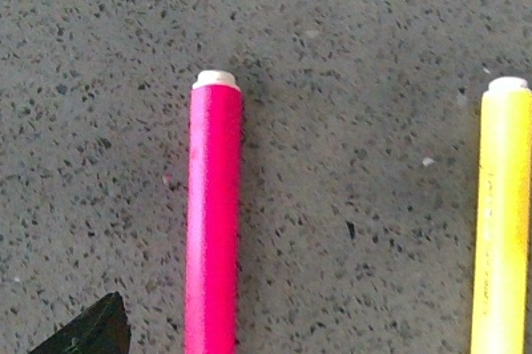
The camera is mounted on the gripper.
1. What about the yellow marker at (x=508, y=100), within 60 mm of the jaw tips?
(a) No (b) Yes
a
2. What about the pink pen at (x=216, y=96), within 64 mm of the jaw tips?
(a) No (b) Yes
a
